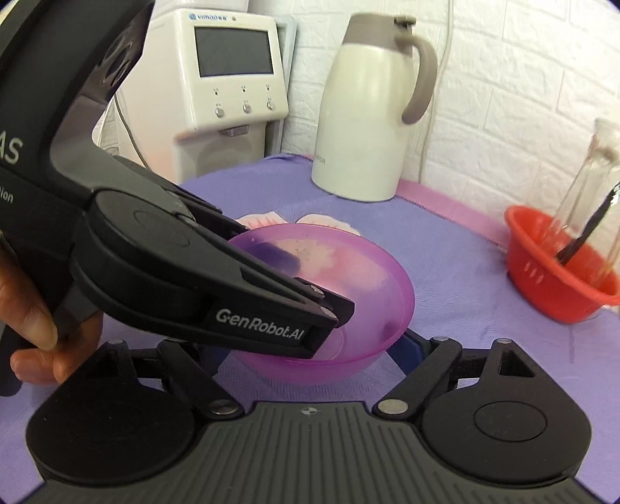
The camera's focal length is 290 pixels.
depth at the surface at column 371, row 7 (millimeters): 348
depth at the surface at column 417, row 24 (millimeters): 323
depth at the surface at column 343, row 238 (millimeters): 160
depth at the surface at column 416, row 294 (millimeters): 238
